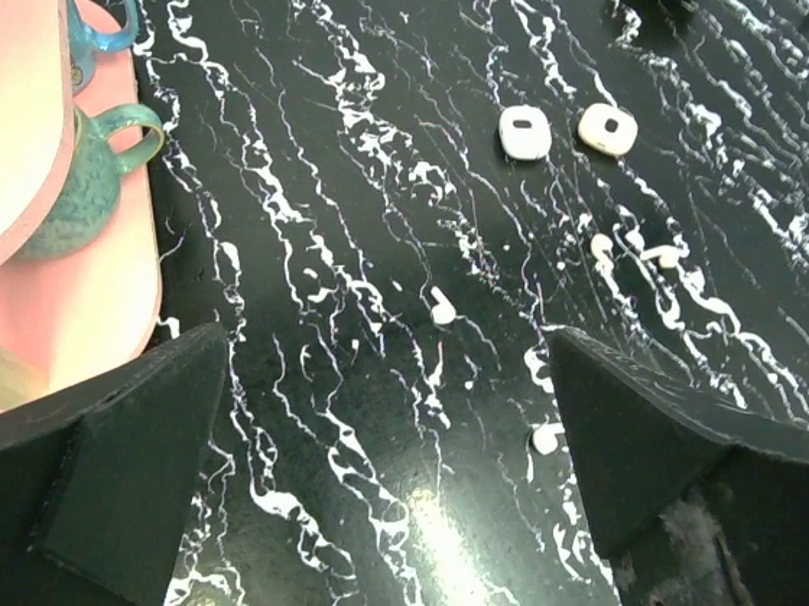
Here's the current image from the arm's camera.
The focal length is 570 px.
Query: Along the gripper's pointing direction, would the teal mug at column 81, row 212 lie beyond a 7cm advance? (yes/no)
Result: Yes.
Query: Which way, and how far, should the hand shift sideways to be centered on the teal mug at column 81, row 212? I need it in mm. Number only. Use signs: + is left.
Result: 200
